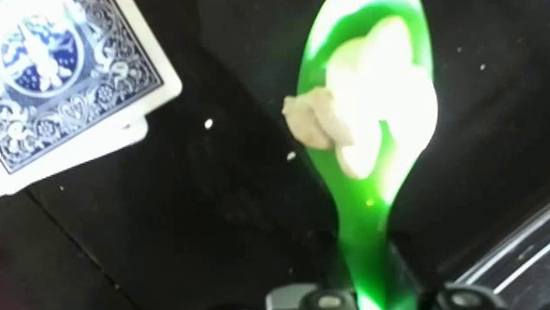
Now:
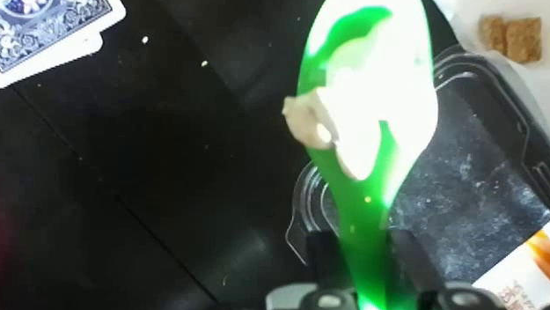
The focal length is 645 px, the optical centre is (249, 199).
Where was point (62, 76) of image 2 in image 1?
[92, 175]
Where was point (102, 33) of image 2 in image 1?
[148, 116]
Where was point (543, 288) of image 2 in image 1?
out of view
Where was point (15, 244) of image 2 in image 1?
out of view
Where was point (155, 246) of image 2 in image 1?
out of view
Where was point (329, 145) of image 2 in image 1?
moved
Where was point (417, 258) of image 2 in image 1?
on the gripper
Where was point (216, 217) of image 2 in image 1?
out of view
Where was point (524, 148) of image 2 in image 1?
out of view
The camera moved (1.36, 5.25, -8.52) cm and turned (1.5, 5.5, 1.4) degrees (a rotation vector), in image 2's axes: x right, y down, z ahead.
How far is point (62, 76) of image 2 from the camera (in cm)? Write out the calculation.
Same point in image 1: (92, 175)
Lens distortion: small
With the camera's turn undone = (92, 175) rotated by (-1.5, -5.5, -1.4) degrees = (24, 196)
Parallax in y = 196 − 76 = 120 px
Pixels from centre = 196 − 199 = -3 px
Depth = (focal length × move down − pixels from centre × move ahead) ÷ parallax = (645 × 5.25 − (-3) × (-8.52)) ÷ 120 = (3386.25 − 25.56) ÷ 120 = 3360.69 ÷ 120 = 28.0 cm
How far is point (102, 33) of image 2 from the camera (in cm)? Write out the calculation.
Same point in image 1: (148, 116)
Lens distortion: small
With the camera's turn undone = (148, 116) rotated by (-1.5, -5.5, -1.4) degrees = (82, 135)
Parallax in y = 135 − 33 = 102 px
Pixels from centre = 135 − 199 = -64 px
Depth = (focal length × move down − pixels from centre × move ahead) ÷ parallax = (645 × 5.25 − (-64) × (-8.52)) ÷ 102 = (3386.25 − 545.28) ÷ 102 = 2840.97 ÷ 102 = 27.9 cm
